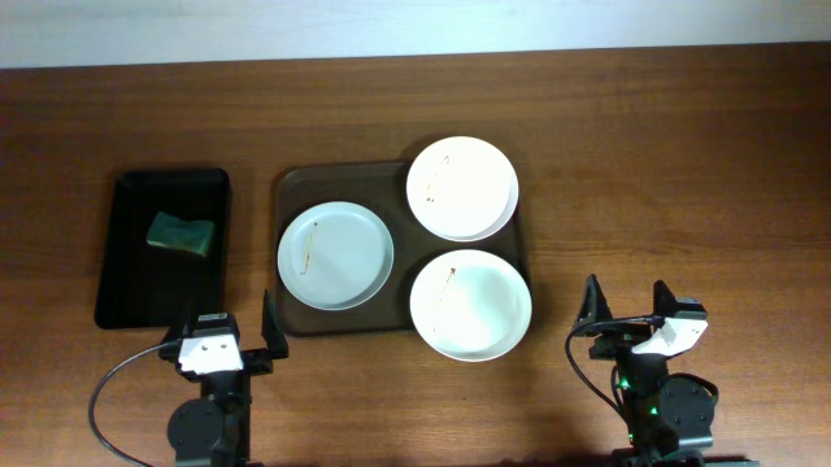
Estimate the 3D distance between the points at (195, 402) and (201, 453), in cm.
5.1
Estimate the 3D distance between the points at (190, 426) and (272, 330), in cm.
15.0
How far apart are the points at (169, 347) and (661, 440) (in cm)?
56.2
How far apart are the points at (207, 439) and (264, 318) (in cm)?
17.2
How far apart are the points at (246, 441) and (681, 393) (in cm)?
47.3
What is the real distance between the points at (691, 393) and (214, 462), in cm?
48.7
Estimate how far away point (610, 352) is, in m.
0.722
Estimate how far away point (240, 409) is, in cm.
68.0
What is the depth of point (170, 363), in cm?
72.5
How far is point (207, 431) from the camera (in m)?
0.590
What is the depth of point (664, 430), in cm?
61.6
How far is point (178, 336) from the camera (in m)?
0.715
